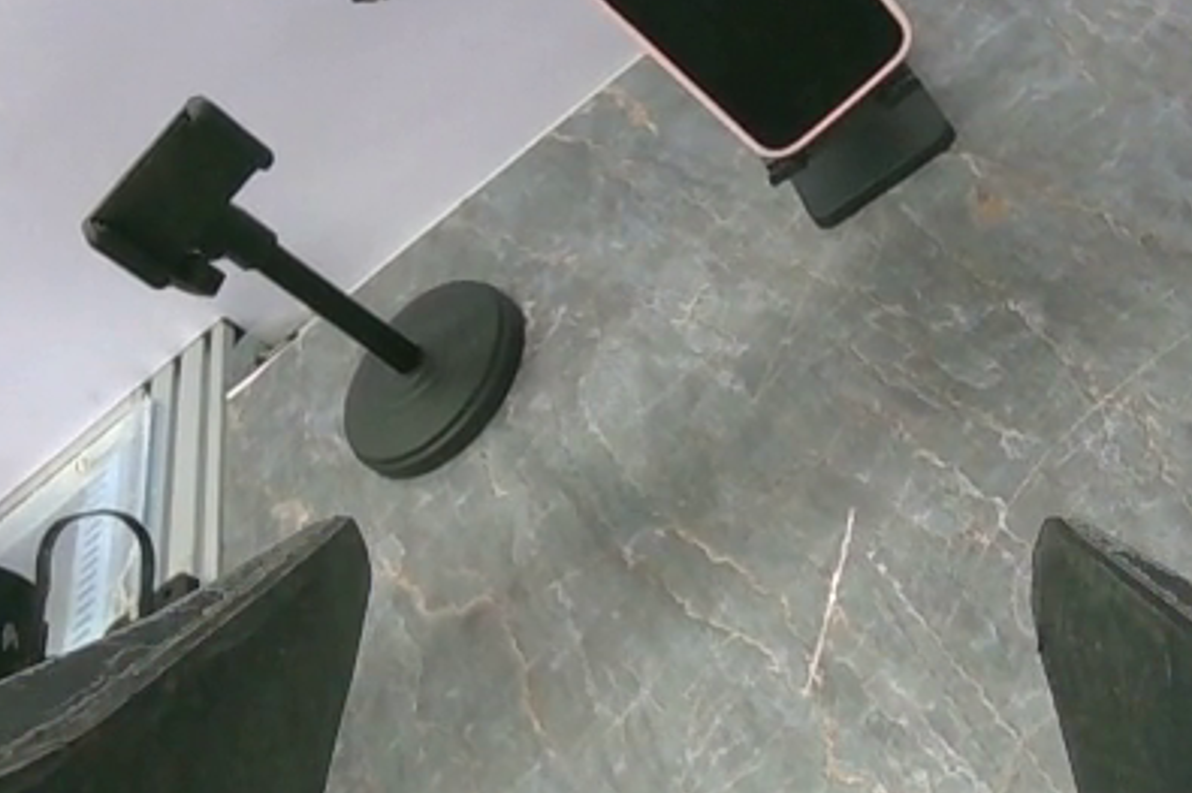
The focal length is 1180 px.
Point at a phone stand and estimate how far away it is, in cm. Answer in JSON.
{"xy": [439, 369], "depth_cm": 59.1}
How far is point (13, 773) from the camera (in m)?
0.08
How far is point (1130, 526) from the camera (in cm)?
36.4
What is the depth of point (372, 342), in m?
0.58
